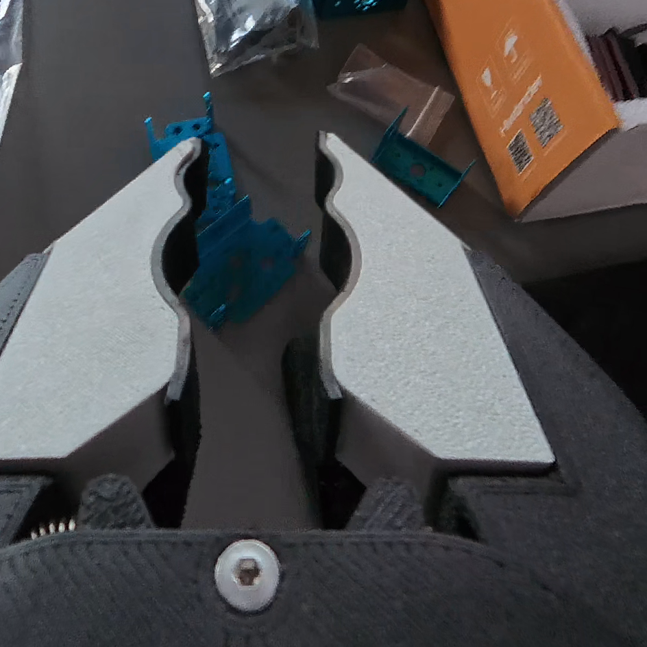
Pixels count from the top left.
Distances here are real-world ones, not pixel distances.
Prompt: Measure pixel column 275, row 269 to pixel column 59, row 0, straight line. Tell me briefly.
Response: Somewhere around 0.210 m.

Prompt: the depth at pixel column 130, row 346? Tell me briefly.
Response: About 0.078 m from the camera.

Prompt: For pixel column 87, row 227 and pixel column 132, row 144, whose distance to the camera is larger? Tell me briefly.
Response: It would be pixel column 132, row 144.

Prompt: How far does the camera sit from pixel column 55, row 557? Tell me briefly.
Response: Approximately 0.056 m.

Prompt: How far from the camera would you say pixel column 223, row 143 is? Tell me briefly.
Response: Around 0.269 m.

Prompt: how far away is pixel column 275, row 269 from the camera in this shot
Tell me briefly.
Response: Approximately 0.259 m.

